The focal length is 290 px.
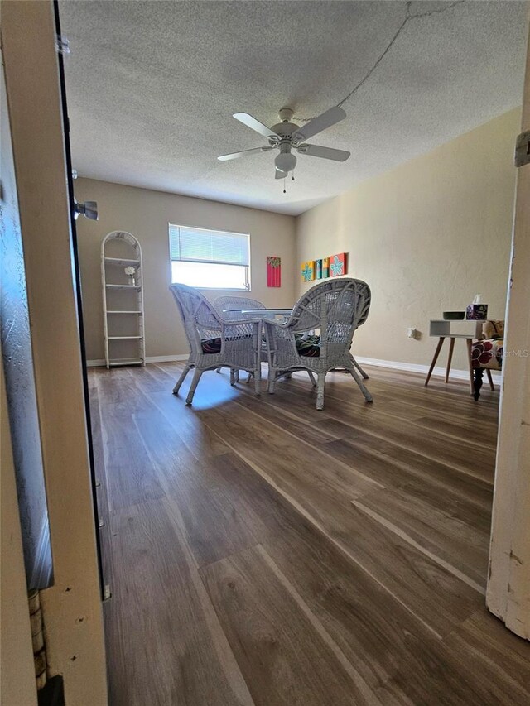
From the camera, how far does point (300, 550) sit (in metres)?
0.75

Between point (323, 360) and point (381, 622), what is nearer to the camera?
point (381, 622)

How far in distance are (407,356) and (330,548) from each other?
3.30 metres

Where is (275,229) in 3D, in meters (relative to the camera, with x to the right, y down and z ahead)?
(0.18, -2.15, 5.13)

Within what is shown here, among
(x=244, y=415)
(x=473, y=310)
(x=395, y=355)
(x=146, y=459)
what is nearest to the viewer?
(x=146, y=459)

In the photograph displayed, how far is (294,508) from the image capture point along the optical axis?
3.01 ft

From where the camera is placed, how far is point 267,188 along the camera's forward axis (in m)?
4.06

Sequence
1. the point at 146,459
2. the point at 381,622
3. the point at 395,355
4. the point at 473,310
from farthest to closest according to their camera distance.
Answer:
the point at 395,355 > the point at 473,310 > the point at 146,459 > the point at 381,622

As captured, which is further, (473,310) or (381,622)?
(473,310)

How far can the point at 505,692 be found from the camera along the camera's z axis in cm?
46

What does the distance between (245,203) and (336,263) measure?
173cm

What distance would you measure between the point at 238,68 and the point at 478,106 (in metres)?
2.01

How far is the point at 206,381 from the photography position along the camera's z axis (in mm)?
2914

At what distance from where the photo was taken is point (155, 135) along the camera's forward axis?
2797 millimetres

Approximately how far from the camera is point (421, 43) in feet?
6.14

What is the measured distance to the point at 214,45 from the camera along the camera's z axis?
6.10ft

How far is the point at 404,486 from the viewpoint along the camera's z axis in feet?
3.42

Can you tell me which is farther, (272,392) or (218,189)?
(218,189)

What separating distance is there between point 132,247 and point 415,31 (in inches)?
143

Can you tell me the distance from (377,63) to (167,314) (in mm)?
3546

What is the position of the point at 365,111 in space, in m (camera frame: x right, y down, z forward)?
(0.85, -2.05, 2.49)

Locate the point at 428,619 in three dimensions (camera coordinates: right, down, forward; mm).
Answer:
(318, 518, 572)

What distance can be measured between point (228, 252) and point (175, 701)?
4.83 metres
